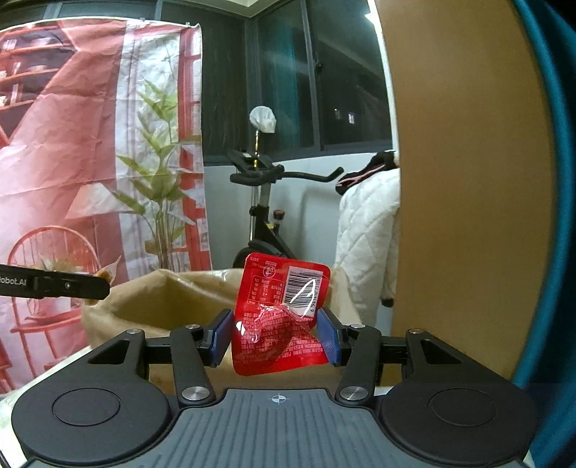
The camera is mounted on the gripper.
Tell me if the spot at pixel (369,212) is beyond 30cm from the camera. (Y/N)
Y
Depth estimate for the spot at pixel (137,110), please.
88.0cm
does the spot at pixel (303,331) exceed 20cm in distance from the camera
(Y/N)
N
need distance the spot at pixel (494,281) to the spot at pixel (249,41)
213.2cm
